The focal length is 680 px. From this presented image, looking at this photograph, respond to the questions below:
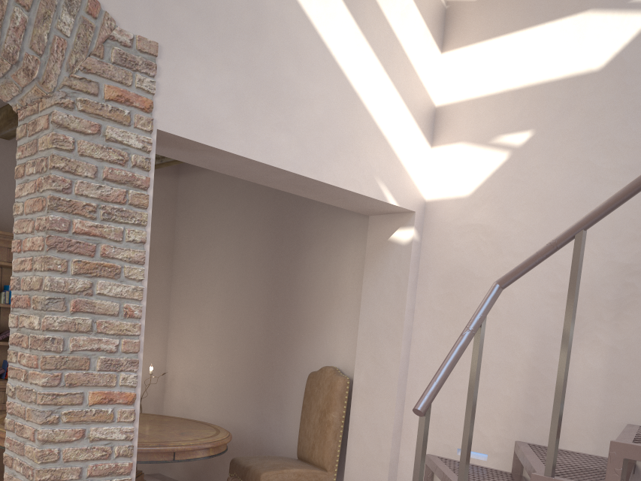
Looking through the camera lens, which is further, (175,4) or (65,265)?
(175,4)

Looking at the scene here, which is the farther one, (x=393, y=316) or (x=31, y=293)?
(x=393, y=316)

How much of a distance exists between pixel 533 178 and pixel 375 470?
6.47 ft

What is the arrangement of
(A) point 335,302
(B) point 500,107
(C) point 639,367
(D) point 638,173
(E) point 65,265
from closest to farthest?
1. (E) point 65,265
2. (C) point 639,367
3. (D) point 638,173
4. (B) point 500,107
5. (A) point 335,302

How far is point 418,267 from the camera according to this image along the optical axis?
438 cm

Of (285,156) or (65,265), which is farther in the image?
(285,156)

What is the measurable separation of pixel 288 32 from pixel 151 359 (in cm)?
357

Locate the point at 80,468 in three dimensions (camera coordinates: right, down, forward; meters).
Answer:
(-1.03, 0.94, 2.76)

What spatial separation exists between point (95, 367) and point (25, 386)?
302 mm

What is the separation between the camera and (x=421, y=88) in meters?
4.42

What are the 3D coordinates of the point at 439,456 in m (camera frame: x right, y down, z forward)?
(0.73, 1.29, 3.98)

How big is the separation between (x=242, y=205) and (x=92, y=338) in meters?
3.07

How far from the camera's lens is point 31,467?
8.82 ft

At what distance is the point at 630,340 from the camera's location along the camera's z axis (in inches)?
131

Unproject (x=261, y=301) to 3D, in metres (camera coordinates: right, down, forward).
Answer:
(-0.47, 0.48, 5.46)

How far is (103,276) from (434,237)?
7.07 feet

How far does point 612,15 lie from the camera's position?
379 centimetres

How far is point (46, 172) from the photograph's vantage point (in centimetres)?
286

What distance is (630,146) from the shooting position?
11.7 feet

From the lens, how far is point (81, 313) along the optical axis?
2.84 metres

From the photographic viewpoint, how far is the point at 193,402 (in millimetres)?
5958

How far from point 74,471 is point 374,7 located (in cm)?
292

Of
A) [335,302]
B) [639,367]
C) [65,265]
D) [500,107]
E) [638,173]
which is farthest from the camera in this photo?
[335,302]
